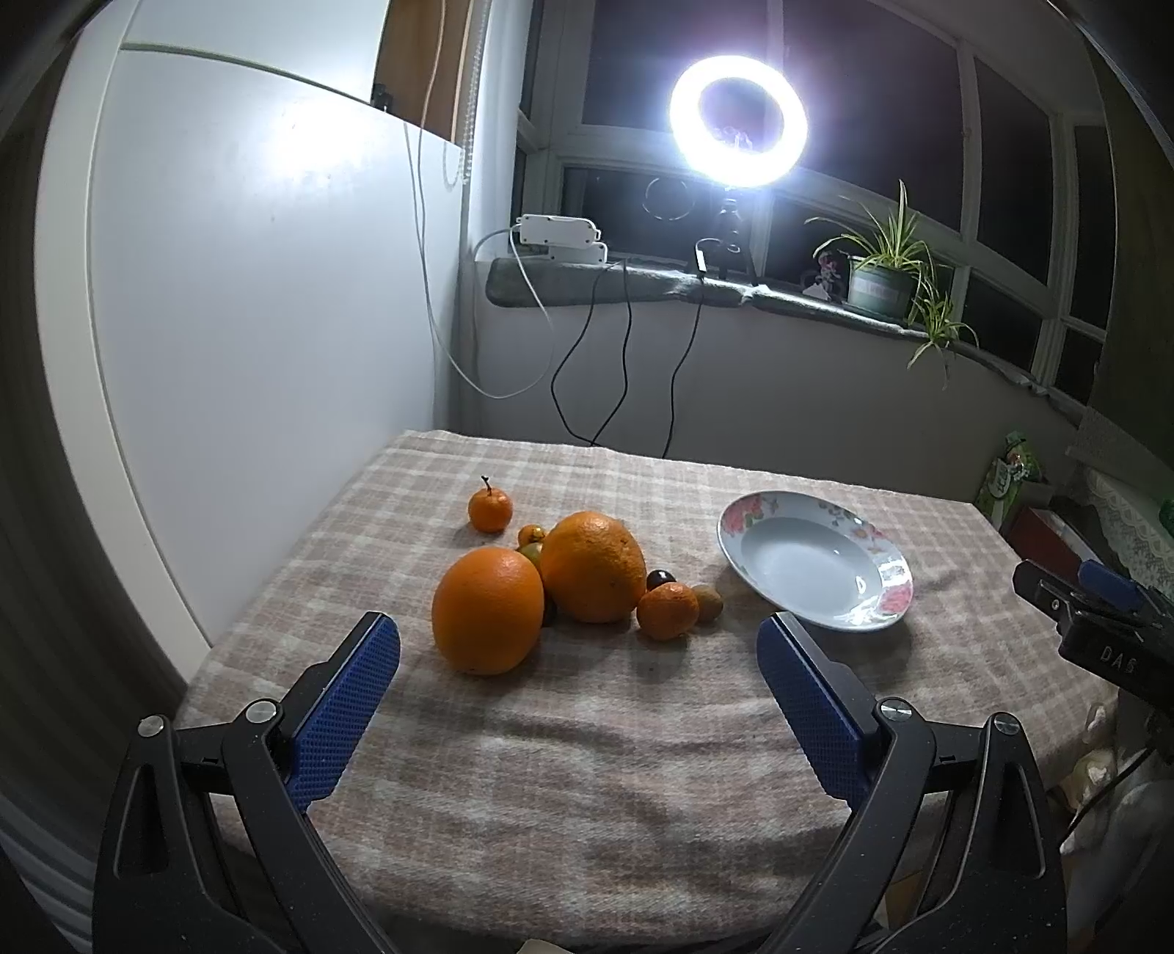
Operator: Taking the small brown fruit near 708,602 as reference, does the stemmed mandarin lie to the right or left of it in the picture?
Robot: left
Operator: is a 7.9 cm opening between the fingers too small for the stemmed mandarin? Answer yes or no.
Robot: no
